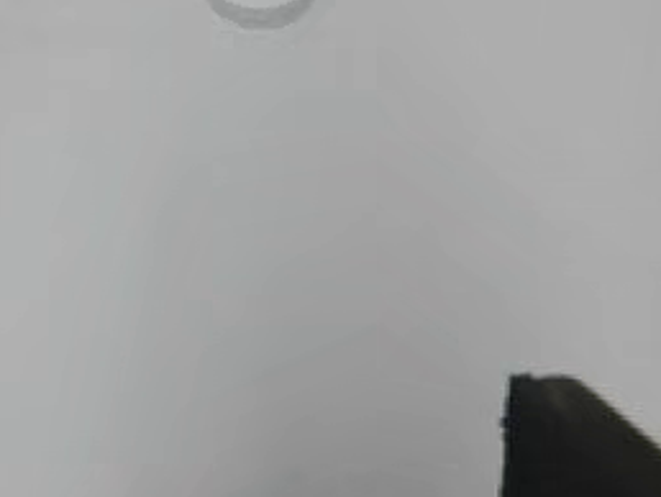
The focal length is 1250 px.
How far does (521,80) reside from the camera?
1.445 ft

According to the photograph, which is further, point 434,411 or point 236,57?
point 236,57

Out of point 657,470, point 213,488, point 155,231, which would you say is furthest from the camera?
point 155,231

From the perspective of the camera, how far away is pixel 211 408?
0.368m

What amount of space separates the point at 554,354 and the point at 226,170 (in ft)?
0.390

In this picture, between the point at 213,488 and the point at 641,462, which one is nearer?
the point at 641,462

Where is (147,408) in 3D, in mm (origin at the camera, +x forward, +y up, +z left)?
(367, -47, 54)

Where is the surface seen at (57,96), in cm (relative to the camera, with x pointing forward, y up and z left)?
(42.3, 5.2, 9.3)

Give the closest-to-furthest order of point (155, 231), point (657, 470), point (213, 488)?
point (657, 470)
point (213, 488)
point (155, 231)

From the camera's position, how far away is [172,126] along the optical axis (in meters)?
0.420

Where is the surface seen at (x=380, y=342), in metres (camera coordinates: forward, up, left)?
(0.384, -0.028, -0.015)

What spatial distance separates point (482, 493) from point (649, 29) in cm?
18.7

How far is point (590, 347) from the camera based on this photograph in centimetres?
38.9

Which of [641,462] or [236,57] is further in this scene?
[236,57]

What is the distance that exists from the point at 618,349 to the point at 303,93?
133 millimetres

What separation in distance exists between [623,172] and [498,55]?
2.41 inches

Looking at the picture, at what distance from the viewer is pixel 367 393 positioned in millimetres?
375

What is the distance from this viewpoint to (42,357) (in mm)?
372

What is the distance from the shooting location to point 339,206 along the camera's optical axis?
40.8cm

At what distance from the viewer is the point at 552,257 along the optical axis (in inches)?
15.91

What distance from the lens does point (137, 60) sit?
0.433 m

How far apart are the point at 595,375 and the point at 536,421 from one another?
281 mm

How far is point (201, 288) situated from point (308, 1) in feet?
0.400
